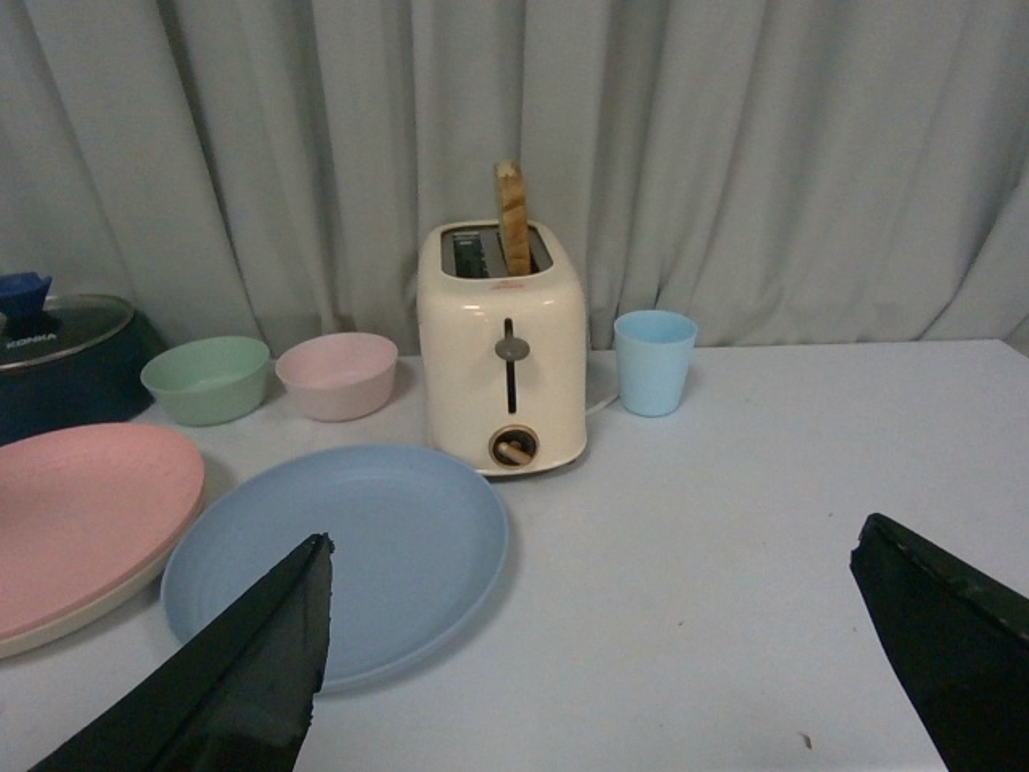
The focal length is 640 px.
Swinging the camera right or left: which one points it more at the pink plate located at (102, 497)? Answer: left
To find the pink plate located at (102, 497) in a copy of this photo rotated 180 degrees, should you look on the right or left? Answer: right
